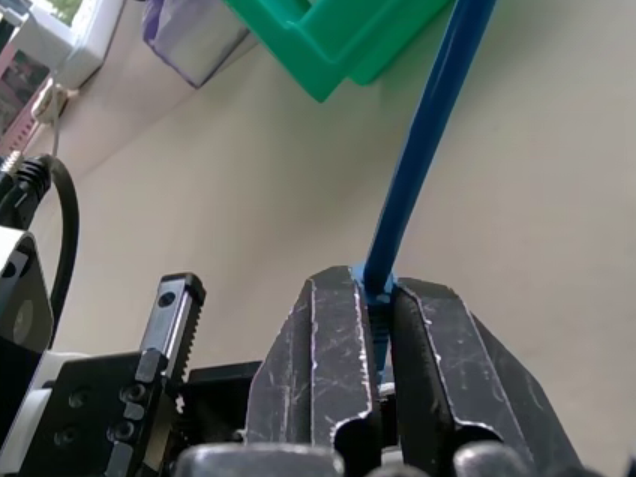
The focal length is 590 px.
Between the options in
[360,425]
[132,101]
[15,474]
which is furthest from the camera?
[132,101]

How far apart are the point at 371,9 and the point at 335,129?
2.04 inches

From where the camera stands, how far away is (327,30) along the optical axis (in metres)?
0.233

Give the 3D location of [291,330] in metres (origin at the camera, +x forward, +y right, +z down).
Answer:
(0.079, -0.004, 0.012)

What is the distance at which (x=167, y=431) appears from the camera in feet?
0.486

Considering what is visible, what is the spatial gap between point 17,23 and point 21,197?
587 millimetres

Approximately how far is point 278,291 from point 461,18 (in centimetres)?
16.7

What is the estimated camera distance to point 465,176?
0.629 ft

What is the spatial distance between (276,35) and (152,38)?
191 millimetres

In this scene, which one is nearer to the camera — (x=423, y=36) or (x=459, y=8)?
(x=459, y=8)

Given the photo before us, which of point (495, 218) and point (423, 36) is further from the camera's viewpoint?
point (423, 36)

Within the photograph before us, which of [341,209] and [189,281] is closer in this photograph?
[189,281]

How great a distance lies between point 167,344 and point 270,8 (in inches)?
5.42

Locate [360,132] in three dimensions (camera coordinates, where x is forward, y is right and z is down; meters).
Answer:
(0.246, 0.018, -0.043)

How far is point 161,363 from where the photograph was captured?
0.152 m

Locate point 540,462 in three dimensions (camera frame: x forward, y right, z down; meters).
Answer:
(0.060, 0.023, 0.023)

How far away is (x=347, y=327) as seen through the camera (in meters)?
0.077

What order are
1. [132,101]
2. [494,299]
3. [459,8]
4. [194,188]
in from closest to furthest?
[459,8], [494,299], [194,188], [132,101]

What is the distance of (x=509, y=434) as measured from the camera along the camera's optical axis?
0.062m

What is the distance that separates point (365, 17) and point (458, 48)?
0.521 feet

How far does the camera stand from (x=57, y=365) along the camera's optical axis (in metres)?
0.153

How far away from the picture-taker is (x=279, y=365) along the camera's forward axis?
73 mm

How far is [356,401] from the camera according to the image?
0.212 ft
